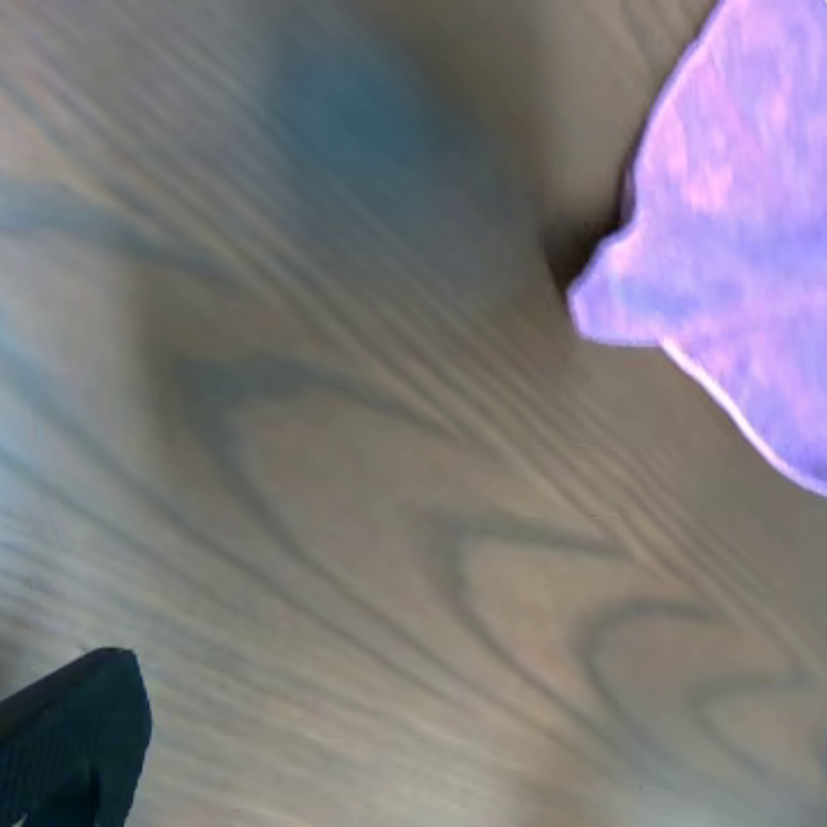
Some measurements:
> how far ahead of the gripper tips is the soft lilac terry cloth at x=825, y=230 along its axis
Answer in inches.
13.1
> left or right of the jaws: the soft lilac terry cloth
right
